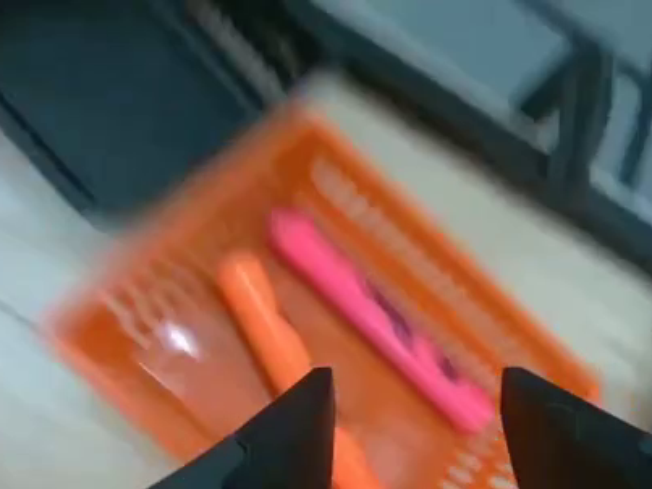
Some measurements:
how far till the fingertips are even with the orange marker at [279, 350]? 81 mm
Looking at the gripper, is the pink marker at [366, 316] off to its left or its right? left
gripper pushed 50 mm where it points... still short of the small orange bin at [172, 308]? yes
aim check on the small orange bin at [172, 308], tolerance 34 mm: no
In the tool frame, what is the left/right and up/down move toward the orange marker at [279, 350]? left: 44 mm, then down: 33 mm
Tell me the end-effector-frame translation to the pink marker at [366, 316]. left: 11 mm, then down: 28 mm, then forward: 102 mm
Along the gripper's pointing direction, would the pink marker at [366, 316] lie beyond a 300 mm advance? no
